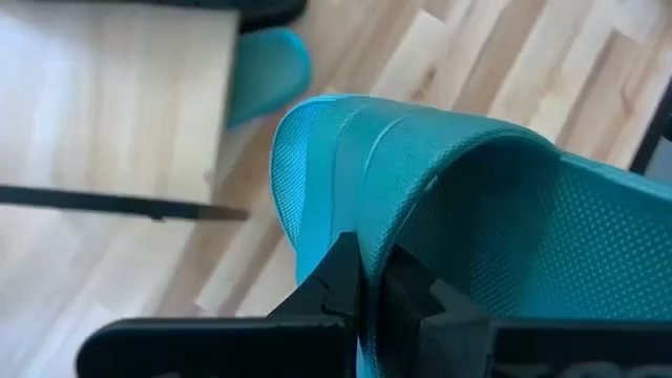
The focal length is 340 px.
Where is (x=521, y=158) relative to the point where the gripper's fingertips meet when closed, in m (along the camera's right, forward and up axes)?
(0.058, 0.016, 0.032)

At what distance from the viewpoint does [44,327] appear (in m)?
0.342

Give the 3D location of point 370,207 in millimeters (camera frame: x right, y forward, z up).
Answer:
(9, 97, -4)

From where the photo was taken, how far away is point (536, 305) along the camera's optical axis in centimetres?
13.1

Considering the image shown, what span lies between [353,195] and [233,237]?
0.286m

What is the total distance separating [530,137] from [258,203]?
0.309 metres

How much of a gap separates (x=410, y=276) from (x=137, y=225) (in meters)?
0.367

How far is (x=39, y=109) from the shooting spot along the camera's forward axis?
0.223 m

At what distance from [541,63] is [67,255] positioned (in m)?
0.584

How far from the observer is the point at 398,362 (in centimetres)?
7.1

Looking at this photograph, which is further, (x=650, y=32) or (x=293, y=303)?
(x=650, y=32)

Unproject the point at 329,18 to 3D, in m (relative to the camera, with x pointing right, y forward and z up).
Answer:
(-0.011, 0.401, 0.206)

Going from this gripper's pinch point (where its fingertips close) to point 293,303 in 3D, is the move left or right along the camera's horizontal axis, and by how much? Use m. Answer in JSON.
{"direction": "left", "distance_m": 0.018}

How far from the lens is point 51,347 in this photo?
0.341 metres

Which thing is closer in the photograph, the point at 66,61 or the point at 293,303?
the point at 293,303

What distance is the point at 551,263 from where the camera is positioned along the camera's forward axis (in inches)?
5.01

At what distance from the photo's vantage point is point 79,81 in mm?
227

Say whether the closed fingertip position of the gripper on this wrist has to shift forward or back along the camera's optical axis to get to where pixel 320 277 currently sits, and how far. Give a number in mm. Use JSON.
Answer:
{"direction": "back", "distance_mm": 36}

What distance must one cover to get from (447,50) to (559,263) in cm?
35.0

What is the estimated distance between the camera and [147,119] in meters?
0.229

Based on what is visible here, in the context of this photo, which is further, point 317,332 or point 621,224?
point 621,224

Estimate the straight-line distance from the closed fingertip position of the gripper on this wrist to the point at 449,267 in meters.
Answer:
0.058

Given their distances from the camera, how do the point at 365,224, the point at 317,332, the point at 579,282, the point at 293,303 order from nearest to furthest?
1. the point at 317,332
2. the point at 293,303
3. the point at 365,224
4. the point at 579,282

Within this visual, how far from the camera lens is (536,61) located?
41.8 centimetres

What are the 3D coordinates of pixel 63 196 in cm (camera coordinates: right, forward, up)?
(-15.8, 19.4, -0.3)

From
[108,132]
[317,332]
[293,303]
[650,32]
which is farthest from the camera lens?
[650,32]

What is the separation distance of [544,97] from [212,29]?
384 mm
